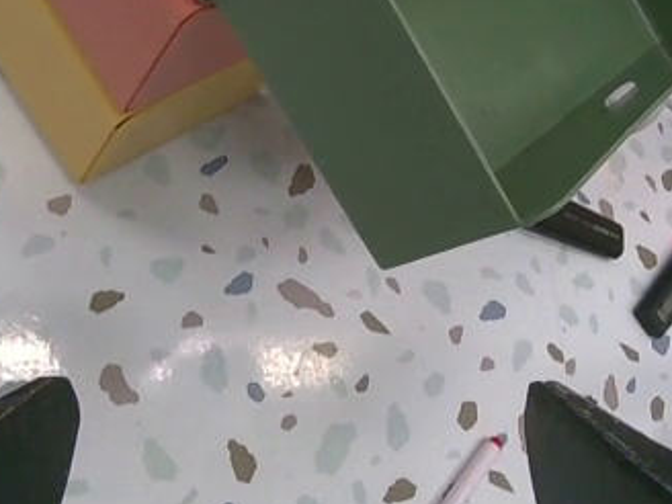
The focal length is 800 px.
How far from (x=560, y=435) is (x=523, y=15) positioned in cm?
19.9

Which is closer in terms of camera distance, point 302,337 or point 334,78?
point 334,78

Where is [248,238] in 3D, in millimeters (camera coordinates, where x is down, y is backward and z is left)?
(-6, -376, 41)

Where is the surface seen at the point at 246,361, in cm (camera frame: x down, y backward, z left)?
(4.9, -35.9, 4.0)

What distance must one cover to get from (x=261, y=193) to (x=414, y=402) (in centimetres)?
12.8

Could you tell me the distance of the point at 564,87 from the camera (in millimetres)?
288

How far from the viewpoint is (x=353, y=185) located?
0.209m

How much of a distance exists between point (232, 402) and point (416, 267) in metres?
0.126

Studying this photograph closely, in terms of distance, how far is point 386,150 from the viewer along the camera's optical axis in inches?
7.66

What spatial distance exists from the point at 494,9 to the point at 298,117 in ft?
0.348

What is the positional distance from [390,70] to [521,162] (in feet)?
0.278

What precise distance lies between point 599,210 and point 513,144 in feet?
0.848

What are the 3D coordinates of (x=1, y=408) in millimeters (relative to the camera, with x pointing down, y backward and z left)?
(24, -120, 50)

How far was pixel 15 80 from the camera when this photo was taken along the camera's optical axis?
325 mm

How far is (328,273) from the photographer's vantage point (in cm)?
39.2

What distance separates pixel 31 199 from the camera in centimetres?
33.1

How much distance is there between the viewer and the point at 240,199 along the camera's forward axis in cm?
37.9

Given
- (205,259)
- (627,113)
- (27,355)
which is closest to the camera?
(627,113)

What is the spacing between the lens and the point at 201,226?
14.40 inches

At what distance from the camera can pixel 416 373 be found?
40.2 centimetres

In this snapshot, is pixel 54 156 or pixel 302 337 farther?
pixel 302 337

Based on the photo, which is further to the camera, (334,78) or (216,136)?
(216,136)

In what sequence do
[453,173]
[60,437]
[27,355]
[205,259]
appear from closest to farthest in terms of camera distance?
[60,437] < [453,173] < [27,355] < [205,259]
